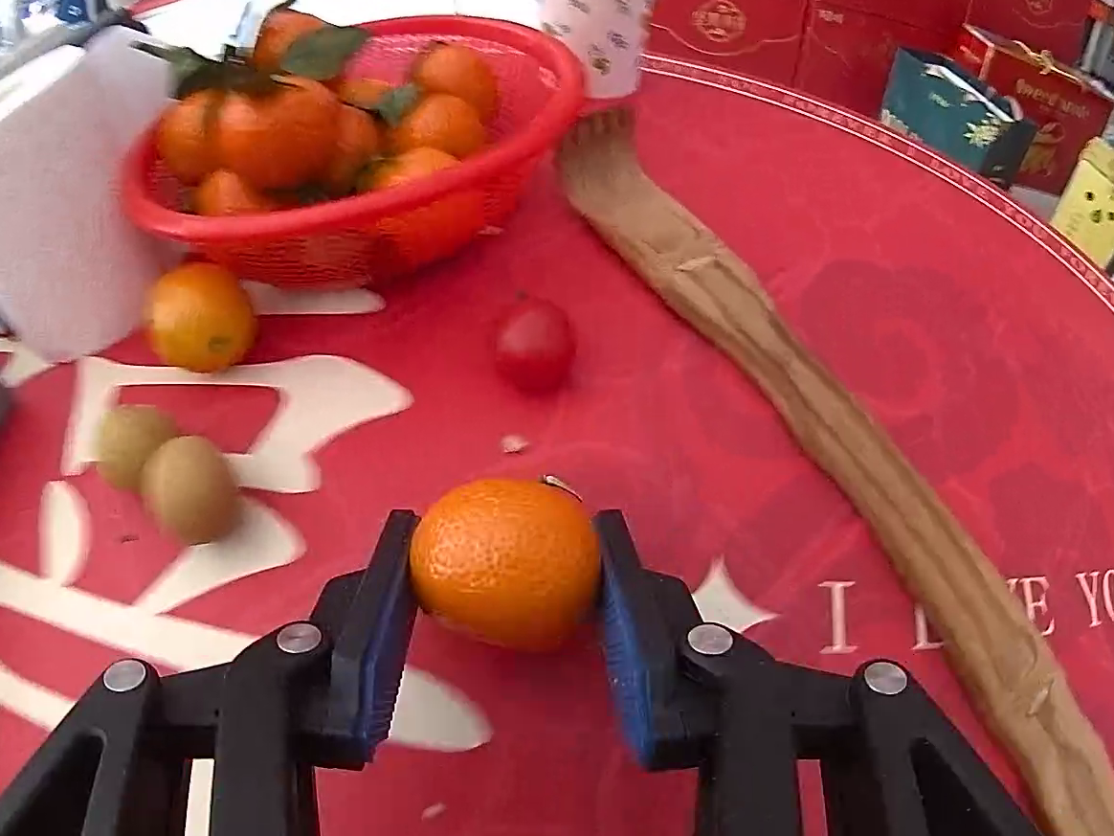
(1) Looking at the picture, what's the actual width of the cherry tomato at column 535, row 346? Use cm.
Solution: about 2.2 centimetres
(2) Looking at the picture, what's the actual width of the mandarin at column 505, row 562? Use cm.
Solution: about 3.3 centimetres
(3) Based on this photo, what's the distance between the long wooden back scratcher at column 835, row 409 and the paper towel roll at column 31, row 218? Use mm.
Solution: about 252 millimetres
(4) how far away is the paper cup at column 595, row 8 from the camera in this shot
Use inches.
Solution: about 9.1 inches
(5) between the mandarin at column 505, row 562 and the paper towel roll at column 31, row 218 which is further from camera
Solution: the paper towel roll
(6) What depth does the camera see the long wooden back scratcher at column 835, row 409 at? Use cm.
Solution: about 14.3 centimetres
